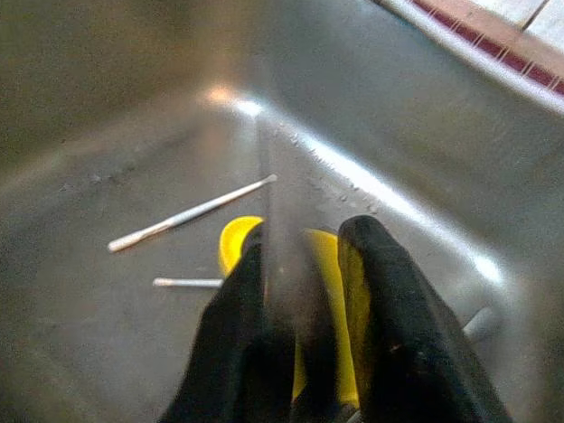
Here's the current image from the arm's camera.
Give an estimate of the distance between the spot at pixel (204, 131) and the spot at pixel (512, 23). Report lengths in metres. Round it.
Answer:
0.28 m
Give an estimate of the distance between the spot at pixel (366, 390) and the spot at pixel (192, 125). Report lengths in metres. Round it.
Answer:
0.30 m
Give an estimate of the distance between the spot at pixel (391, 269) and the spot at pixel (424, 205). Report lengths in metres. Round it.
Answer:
0.27 m
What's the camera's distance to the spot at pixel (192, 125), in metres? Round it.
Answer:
0.33 m
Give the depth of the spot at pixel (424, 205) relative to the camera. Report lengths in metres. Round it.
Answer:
0.32 m
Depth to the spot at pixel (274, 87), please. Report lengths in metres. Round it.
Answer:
0.33 m
